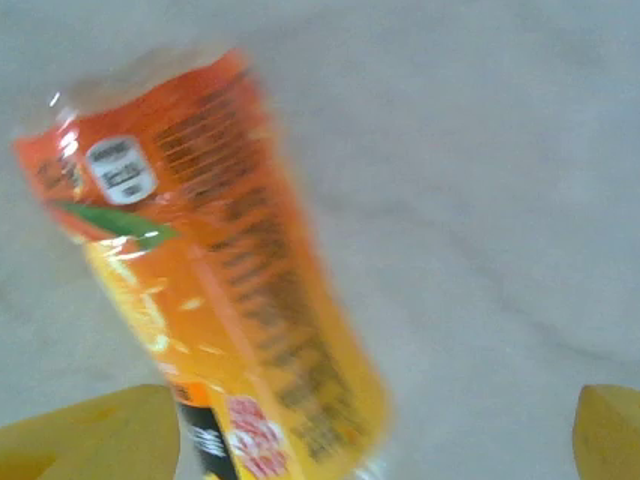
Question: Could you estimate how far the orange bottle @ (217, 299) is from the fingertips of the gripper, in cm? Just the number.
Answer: 6.4

